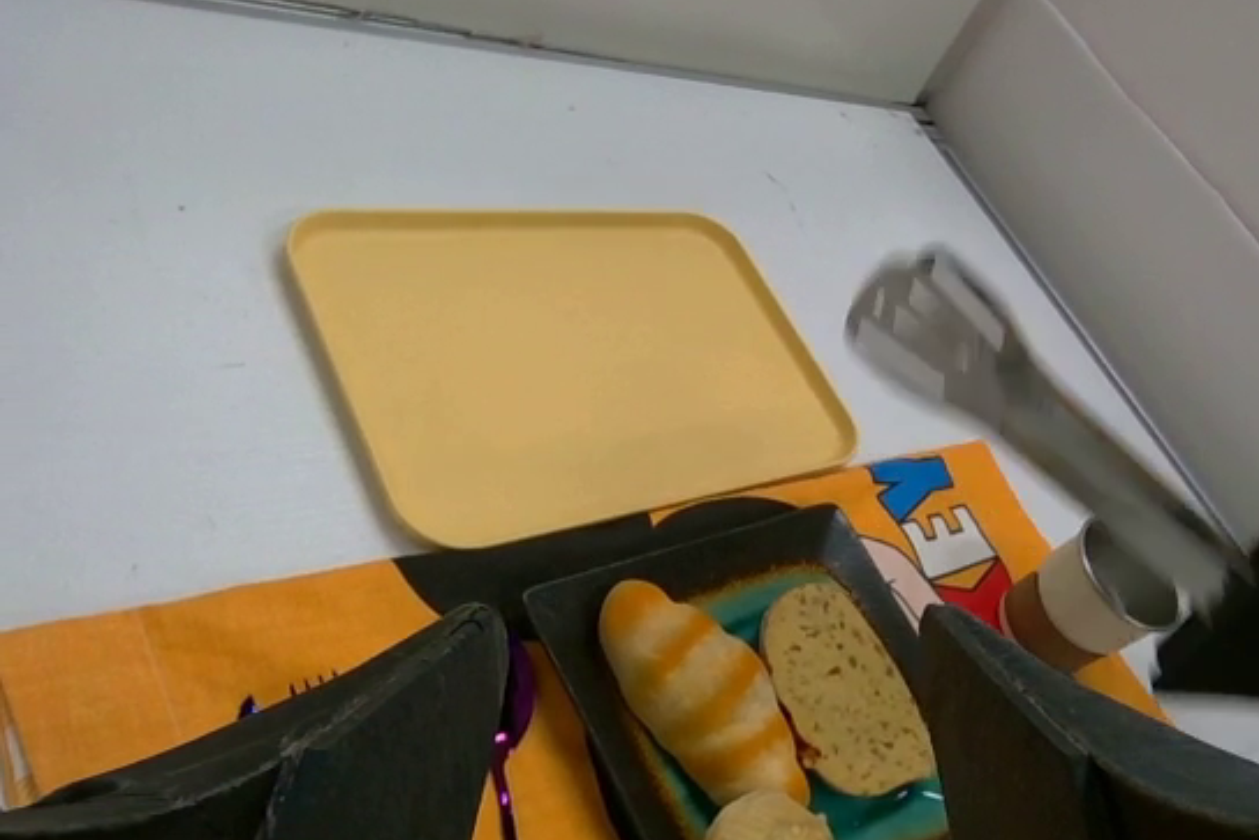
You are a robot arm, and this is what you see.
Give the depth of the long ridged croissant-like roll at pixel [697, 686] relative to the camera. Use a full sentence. The depth at the long ridged croissant-like roll at pixel [697, 686] is 0.393 m.
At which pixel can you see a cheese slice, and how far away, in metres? No cheese slice in view, so I can't say.
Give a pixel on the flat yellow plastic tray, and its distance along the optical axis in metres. [558, 359], 0.517 m
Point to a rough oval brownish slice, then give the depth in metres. [845, 686], 0.448 m
